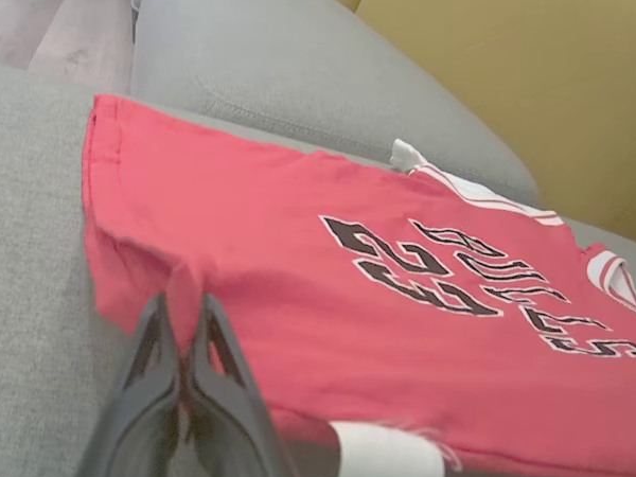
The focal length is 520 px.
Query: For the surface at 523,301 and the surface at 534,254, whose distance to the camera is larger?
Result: surface at 534,254
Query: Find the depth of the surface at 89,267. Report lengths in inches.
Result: 8.5
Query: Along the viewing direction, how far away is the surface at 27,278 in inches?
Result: 7.7
